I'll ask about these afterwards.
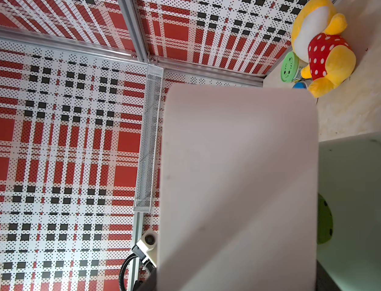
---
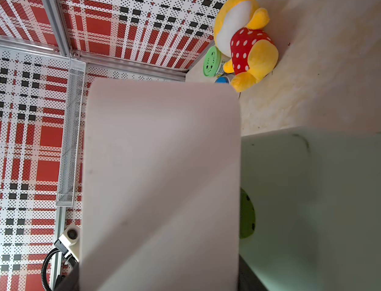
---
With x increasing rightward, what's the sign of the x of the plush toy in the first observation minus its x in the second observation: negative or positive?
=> positive
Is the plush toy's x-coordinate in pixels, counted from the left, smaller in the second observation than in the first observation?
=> yes
